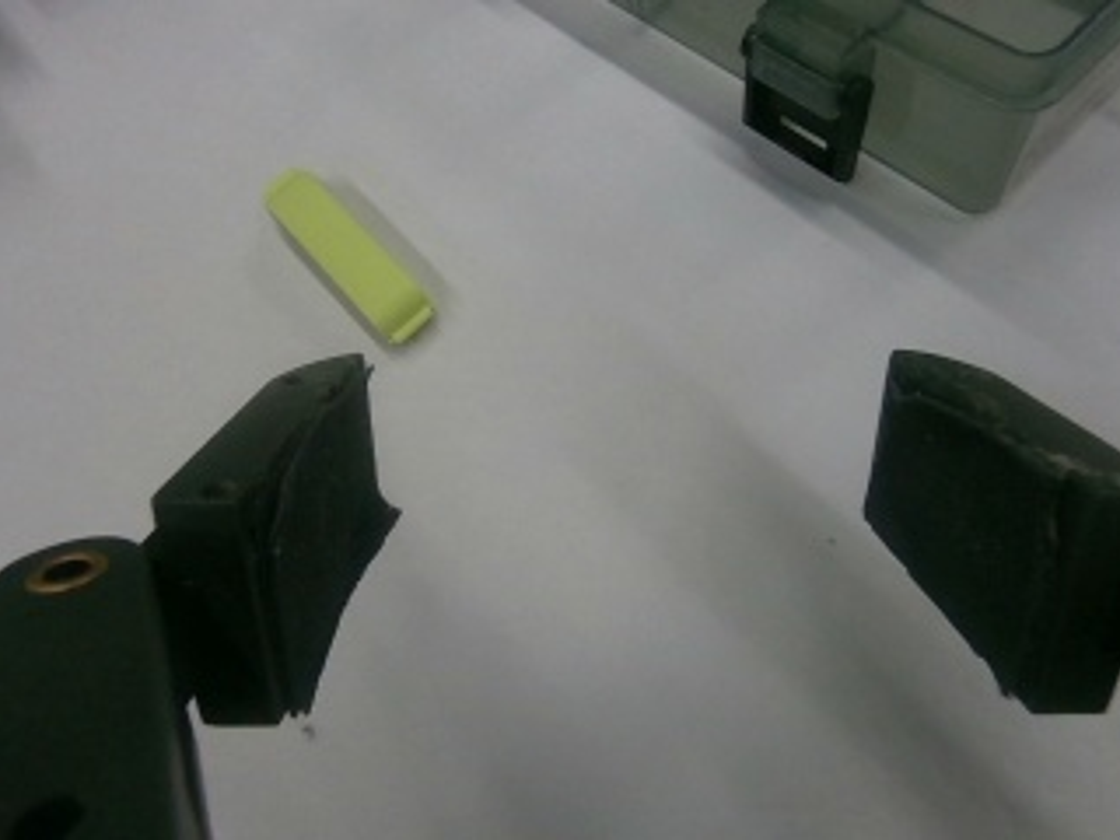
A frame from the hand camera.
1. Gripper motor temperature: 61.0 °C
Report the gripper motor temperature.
61.0 °C
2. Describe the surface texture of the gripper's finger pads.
The pads are dark and matte, with rough, worn edges.
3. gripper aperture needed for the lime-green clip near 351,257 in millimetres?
The lime-green clip near 351,257 has a width of 14 mm.
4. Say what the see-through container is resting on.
a white surface
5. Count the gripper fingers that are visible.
Two gripper fingers are visible.
